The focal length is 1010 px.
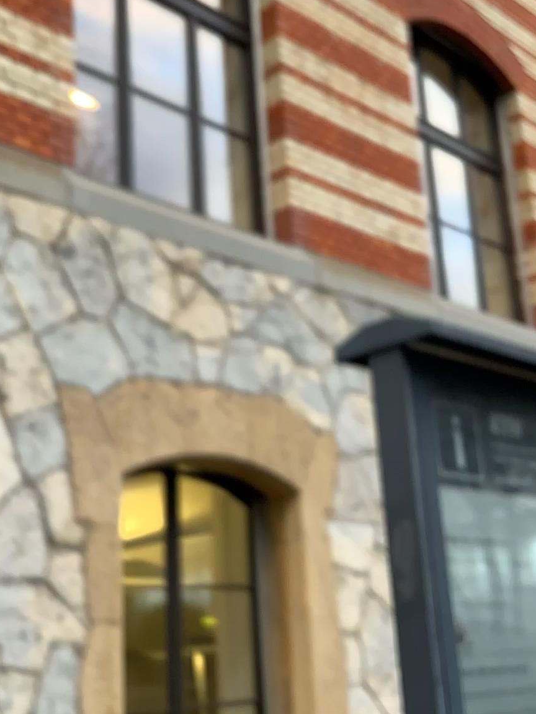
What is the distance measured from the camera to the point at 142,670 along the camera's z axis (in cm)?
485

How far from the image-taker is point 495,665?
2034 millimetres

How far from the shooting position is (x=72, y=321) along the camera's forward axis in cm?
494

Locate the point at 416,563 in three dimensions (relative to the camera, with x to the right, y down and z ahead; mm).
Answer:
(284, 394, 1946)

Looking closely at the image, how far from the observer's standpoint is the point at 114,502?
191 inches

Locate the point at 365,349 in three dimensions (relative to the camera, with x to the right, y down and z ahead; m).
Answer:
(0.19, -0.02, 1.99)

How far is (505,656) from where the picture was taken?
2.07 metres

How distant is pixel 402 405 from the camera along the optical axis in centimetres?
200

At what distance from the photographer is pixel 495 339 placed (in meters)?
2.23

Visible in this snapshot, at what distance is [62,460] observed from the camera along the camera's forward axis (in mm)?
4715

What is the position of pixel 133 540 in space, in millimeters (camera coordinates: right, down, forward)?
(-656, 889, 4901)

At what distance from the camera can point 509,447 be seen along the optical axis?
7.50ft
